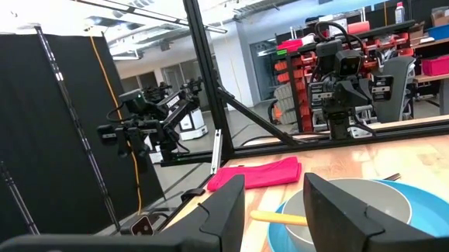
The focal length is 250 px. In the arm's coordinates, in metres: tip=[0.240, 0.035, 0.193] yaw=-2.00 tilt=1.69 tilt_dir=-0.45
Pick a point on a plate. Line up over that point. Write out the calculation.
Plate: at (438, 219)
Going straight down, the gripper lands: below the image
Error right in the image: about 0.205 m
Error up in the image: about 0.195 m
Image right, in the arm's axes = (cos(yaw), sin(yaw)) = (cos(-2.00), sin(-2.00)) = (-0.416, -0.909)
Image up, in the arm's axes = (-sin(yaw), cos(yaw)) = (0.909, -0.416)
Move = error right * image right + error up * image up = 0.205 * (-0.416, -0.909) + 0.195 * (0.909, -0.416) = (0.092, -0.267) m
New position = tip + move = (0.240, 0.035) + (0.092, -0.267) = (0.332, -0.232) m
Distance to move = sqrt(0.092^2 + (-0.267)^2) = 0.282 m
Already lined up (within 0.02 m)? 0.282 >= 0.02, so no
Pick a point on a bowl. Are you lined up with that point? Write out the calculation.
Bowl: at (376, 193)
Going straight down, the gripper lands: below the image
Error right in the image: about 0.148 m
Error up in the image: about 0.244 m
Image right, in the arm's axes = (cos(yaw), sin(yaw)) = (cos(-2.00), sin(-2.00)) = (-0.416, -0.909)
Image up, in the arm's axes = (-sin(yaw), cos(yaw)) = (0.909, -0.416)
Move = error right * image right + error up * image up = 0.148 * (-0.416, -0.909) + 0.244 * (0.909, -0.416) = (0.160, -0.236) m
New position = tip + move = (0.240, 0.035) + (0.160, -0.236) = (0.400, -0.201) m
Distance to move = sqrt(0.160^2 + (-0.236)^2) = 0.285 m
Lined up (within 0.02 m)? 0.285 >= 0.02, so no
